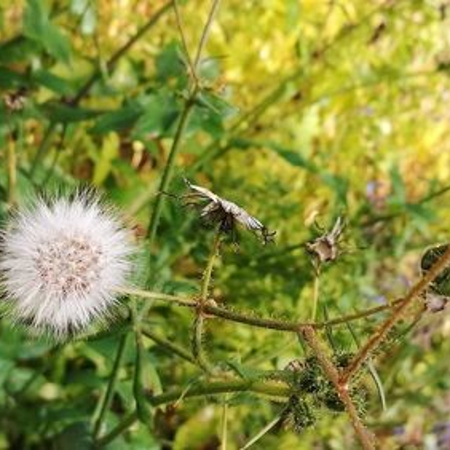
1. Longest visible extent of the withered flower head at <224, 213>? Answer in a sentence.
The length of the withered flower head at <224, 213> is about 1.9 cm.
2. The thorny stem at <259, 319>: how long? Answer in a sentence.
The longest measurement of the thorny stem at <259, 319> is around 4.8 cm.
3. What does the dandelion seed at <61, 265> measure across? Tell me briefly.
For the dandelion seed at <61, 265>, the width is 2.7 cm.
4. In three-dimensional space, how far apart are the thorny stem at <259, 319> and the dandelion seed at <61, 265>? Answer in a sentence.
The Euclidean distance from the thorny stem at <259, 319> to the dandelion seed at <61, 265> measures 4.4 cm.
